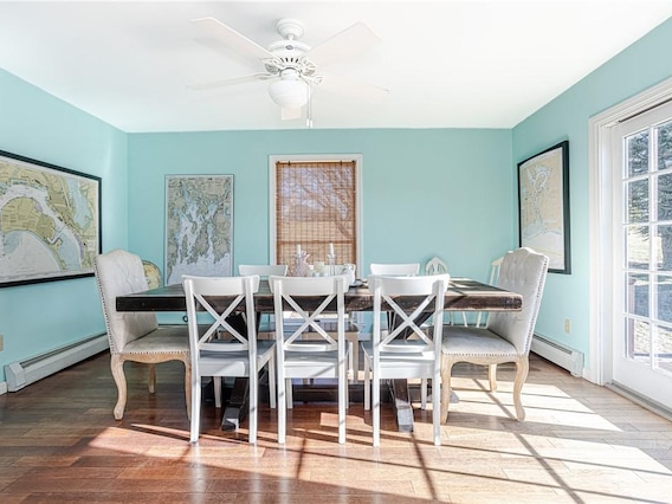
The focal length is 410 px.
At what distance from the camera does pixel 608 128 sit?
314 cm

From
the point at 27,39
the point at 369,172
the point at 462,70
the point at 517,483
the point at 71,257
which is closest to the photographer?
the point at 517,483

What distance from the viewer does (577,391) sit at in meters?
3.02

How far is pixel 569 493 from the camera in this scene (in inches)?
70.4

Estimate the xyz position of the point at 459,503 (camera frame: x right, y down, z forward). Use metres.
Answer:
(0.52, 1.05, 1.72)

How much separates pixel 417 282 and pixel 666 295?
68.6 inches

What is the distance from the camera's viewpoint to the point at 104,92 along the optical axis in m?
3.55

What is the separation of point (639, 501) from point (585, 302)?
188 centimetres

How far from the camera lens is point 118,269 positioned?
2676 millimetres

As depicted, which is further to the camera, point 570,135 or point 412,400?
point 570,135

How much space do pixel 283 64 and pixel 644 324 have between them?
2.93 m

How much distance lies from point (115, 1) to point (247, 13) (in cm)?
71

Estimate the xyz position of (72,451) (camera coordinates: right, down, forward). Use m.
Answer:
(-1.40, 1.06, 2.14)

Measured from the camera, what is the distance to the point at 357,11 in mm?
2348

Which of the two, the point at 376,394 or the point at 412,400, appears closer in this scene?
the point at 376,394

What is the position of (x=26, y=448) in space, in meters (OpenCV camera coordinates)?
(-1.66, 1.06, 2.16)

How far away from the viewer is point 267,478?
189 centimetres

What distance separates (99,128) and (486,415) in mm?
4518

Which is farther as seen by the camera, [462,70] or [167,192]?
[167,192]

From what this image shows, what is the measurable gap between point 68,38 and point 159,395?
8.17ft

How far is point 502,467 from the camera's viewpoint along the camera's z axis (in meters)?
1.99

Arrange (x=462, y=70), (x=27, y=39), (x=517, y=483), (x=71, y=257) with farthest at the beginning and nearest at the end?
(x=71, y=257) > (x=462, y=70) > (x=27, y=39) > (x=517, y=483)

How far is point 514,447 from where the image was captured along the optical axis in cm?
218
